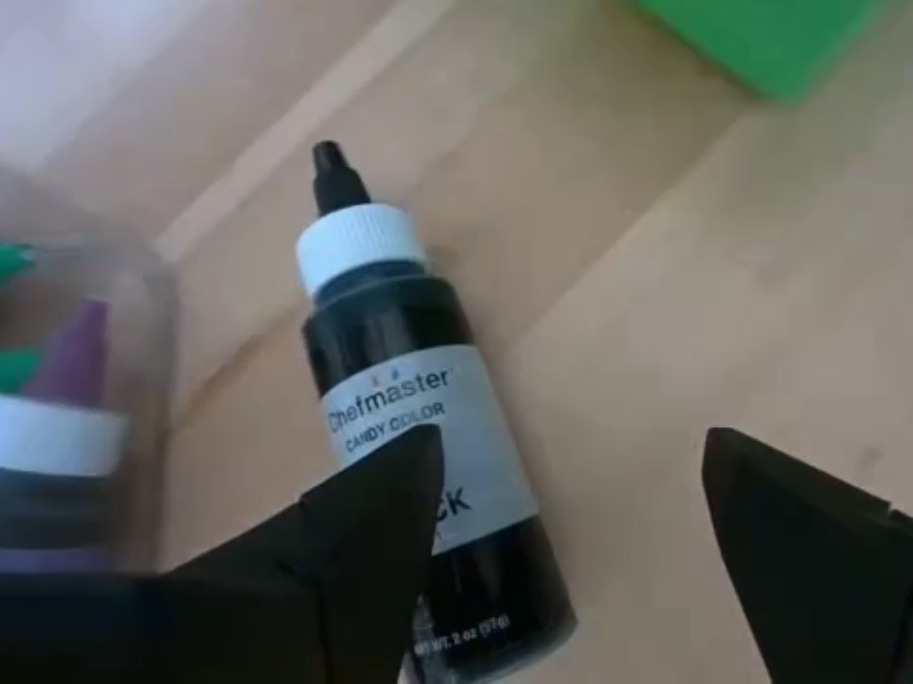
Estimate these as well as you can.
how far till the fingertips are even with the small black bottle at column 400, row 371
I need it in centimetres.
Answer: 1.1 cm
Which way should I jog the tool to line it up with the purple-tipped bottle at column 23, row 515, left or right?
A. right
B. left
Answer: B
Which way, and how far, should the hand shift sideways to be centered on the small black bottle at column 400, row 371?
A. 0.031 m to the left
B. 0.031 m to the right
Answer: A
